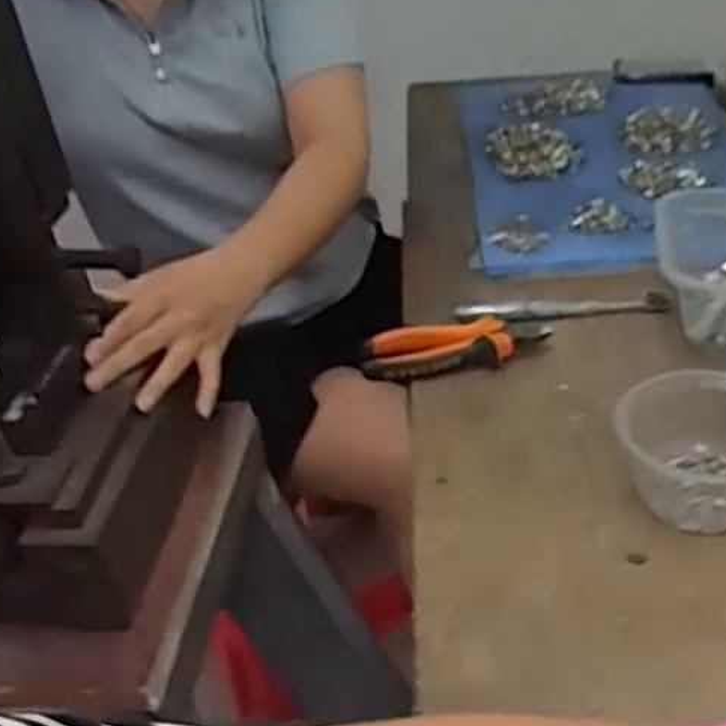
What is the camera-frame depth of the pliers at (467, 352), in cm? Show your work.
Edge pixels: (364, 360), (550, 334)
Physical span across the view ≈ 15.1 cm
Apparent span = √((550 − 364)² + (360 − 334)²) = 188 px
Focal length ≈ 970 px
Distance = focal length × physical span ÷ apparent span = 970 × 15.1 ÷ 188 = 77.9 cm
